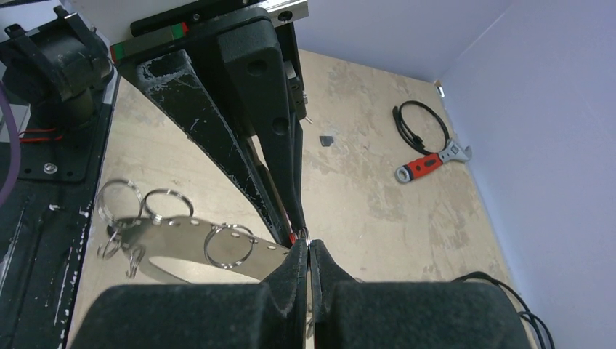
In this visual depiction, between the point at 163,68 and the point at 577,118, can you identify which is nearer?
the point at 163,68

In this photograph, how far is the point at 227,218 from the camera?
0.448 meters

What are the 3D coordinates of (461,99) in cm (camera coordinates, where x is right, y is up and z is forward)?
(37.4, 19.9, 79.4)

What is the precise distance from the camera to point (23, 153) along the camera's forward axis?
37.5cm

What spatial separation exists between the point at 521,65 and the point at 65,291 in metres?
0.863

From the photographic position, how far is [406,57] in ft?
2.575

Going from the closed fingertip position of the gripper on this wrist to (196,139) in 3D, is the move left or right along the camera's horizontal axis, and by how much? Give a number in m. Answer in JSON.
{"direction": "left", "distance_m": 0.050}

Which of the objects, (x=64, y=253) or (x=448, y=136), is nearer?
(x=64, y=253)

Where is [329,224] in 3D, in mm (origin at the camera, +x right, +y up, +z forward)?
(25, -73, 508)

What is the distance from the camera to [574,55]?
57.6 cm

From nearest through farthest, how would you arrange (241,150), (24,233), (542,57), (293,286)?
(293,286), (241,150), (24,233), (542,57)

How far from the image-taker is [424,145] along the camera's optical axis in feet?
2.295

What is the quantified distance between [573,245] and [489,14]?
51.7 cm

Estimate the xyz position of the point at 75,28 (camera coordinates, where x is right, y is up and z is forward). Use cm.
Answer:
(-24.5, 15.4, 32.0)

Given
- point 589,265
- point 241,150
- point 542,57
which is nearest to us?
point 241,150

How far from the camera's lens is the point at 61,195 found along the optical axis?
377 millimetres

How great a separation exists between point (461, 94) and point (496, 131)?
14.6 centimetres

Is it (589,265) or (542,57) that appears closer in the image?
(589,265)

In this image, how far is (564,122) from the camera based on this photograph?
58.4 centimetres

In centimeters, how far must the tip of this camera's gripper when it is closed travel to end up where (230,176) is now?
4.8

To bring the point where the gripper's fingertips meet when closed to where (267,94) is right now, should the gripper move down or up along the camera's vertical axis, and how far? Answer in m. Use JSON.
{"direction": "up", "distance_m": 0.061}

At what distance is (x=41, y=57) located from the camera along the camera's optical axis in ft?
0.983

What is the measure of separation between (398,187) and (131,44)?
1.799ft

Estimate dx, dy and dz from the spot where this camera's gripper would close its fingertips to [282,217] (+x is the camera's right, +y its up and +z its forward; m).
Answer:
(-0.016, 0.005, 0.027)

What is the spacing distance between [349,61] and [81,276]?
2.172 feet

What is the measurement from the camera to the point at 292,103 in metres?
0.173

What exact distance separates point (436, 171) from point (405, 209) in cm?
14.6
